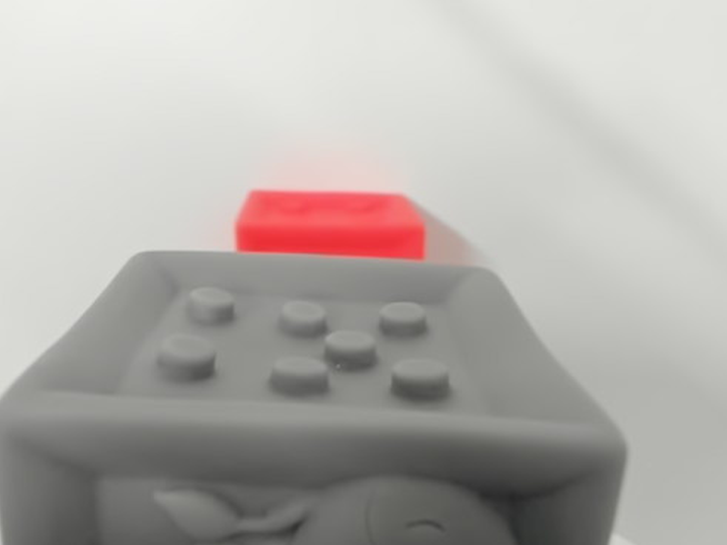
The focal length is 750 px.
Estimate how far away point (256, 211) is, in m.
0.227
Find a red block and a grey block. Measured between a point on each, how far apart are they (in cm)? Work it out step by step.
Red block: at (313, 222), depth ≈ 21.5 cm
Grey block: at (267, 443), depth ≈ 6.7 cm
Offset across the image ≈ 3.2 cm
Depth offset = 21.5 - 6.7 = 14.8 cm
Straight-line distance = √(offset across the image² + depth offset²) = √(3.2² + 14.8²) = 15.1 cm
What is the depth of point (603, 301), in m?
0.268
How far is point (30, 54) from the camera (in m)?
0.243
